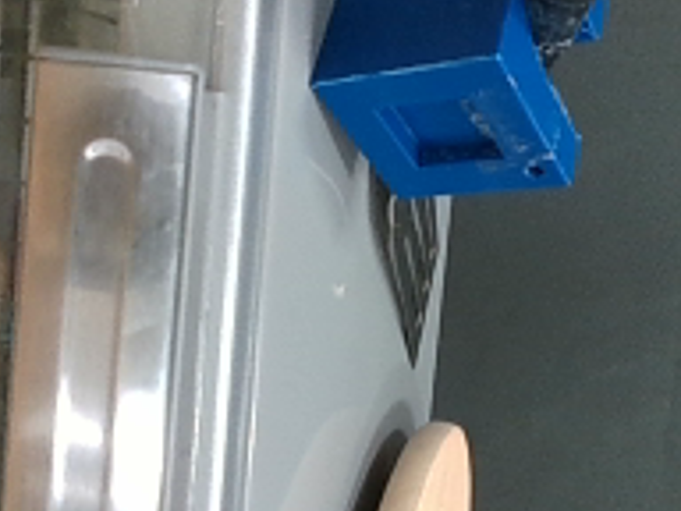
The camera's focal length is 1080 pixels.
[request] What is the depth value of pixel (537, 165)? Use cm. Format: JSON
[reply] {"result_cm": 21.4}
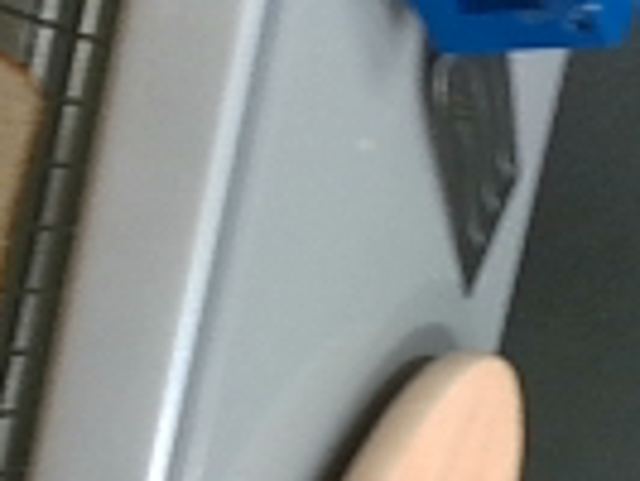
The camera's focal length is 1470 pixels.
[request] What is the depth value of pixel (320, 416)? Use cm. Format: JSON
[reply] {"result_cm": 32.0}
